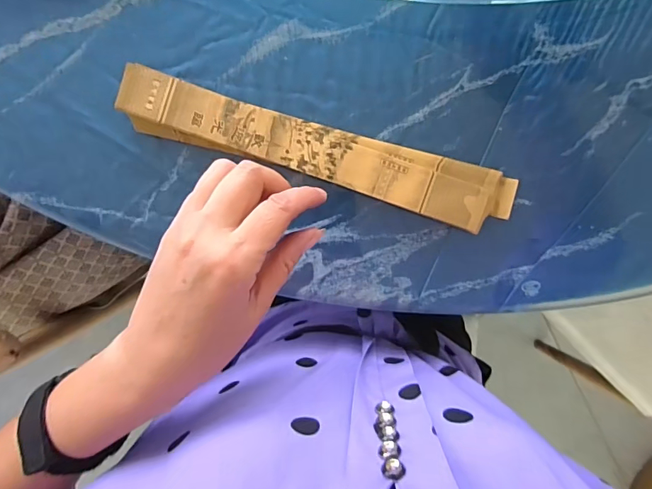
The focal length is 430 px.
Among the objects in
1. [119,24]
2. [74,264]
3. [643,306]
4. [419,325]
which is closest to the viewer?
[119,24]

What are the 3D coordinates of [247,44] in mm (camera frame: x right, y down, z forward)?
(-56, -144, 312)

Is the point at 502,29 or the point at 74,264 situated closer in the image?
the point at 502,29

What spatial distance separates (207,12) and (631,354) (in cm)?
75.5

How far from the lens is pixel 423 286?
335 mm

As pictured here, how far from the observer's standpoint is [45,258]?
20.26 inches

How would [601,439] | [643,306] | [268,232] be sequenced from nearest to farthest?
[268,232] → [643,306] → [601,439]

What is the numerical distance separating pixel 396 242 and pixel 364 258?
0.027 metres

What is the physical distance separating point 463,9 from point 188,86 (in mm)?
206

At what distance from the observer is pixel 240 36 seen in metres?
0.311

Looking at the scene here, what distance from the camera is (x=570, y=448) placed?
3.615ft

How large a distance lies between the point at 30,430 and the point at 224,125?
225 millimetres

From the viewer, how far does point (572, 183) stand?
0.331 metres

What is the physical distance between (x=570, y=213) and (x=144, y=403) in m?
0.321

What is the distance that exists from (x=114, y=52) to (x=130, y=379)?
224 millimetres

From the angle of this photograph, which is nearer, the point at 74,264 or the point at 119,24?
the point at 119,24

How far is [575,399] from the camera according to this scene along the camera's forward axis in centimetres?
111.2

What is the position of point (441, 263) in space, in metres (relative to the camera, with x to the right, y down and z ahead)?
(0.089, 0.015, 0.334)

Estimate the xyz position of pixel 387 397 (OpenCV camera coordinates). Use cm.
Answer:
(4.0, 10.0, 28.2)

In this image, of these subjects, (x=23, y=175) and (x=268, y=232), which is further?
(x=23, y=175)

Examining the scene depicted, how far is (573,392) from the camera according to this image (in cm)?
111.1

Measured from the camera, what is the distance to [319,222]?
32.5cm

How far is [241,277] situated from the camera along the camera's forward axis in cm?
21.7
